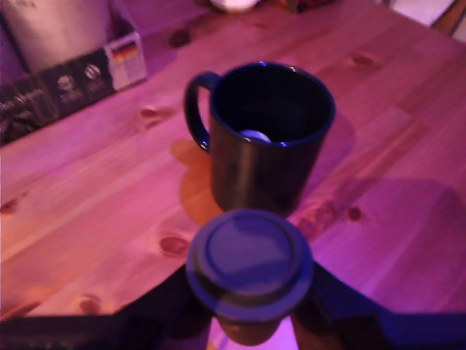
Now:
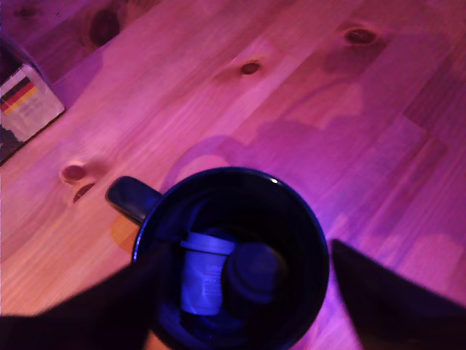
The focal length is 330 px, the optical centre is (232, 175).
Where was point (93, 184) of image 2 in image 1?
[160, 120]
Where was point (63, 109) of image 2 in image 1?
[145, 76]
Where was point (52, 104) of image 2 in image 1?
[141, 68]
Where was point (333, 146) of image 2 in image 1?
[341, 119]
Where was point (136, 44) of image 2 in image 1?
[200, 50]
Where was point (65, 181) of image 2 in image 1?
[141, 117]
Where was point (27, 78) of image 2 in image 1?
[133, 41]
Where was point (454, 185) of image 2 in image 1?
[436, 151]
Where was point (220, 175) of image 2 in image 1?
[265, 68]
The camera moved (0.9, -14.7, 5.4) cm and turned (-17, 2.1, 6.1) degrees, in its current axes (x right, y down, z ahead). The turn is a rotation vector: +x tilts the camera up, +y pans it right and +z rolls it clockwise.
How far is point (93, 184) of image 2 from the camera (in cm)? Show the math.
Match in image 1: (160, 120)
Lens distortion: small
With the camera's turn undone = (160, 120) rotated by (17, -2.1, -6.1) degrees = (128, 20)
Shift in y = 20 − 184 = -164 px
Pixels from centre = 20 − 175 = -155 px
Depth = (focal length × move down − pixels from centre × move ahead) / shift = (330 × (-14.7) − (-155) × 5.4) / (-164) = (-4851 − (-837)) / (-164) = -4014 / (-164) = 24.5 cm
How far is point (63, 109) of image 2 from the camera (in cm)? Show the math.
Match in image 1: (145, 76)
Lens distortion: small
With the camera's turn undone = (145, 76) rotated by (17, -2.1, -6.1) degrees = (101, -34)
Shift in y = -34 − 109 = -143 px
Pixels from centre = -34 − 175 = -209 px
Depth = (focal length × move down − pixels from centre × move ahead) / shift = (330 × (-14.7) − (-209) × 5.4) / (-143) = (-4851 − (-1128.6)) / (-143) = -3722.4 / (-143) = 26.0 cm
